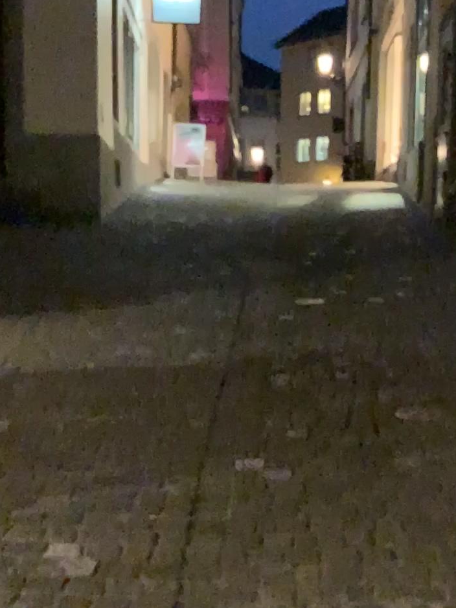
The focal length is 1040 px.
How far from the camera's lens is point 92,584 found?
2677 millimetres

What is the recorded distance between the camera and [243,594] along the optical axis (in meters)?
2.62

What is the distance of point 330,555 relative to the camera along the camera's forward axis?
2830mm

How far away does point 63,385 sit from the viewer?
4516 millimetres

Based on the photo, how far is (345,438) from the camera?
12.5 feet

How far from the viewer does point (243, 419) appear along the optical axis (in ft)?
13.3
